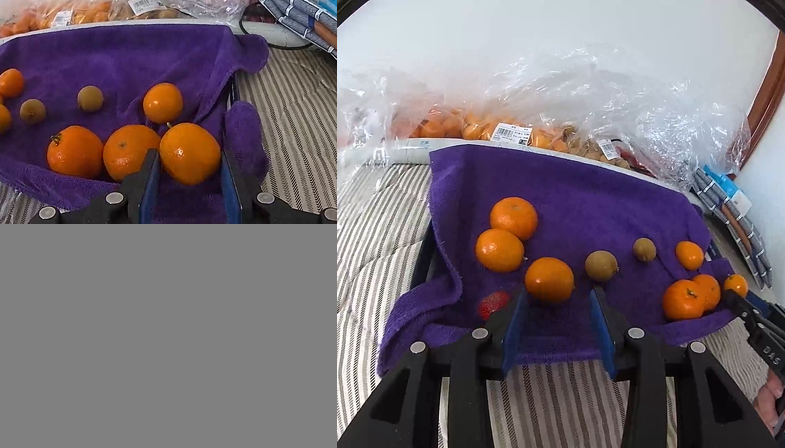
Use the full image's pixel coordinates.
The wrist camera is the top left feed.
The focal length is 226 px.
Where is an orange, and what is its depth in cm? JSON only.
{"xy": [190, 153], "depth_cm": 10.7}
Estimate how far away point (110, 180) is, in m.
0.138
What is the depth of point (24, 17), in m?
0.365
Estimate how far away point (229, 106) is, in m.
0.182
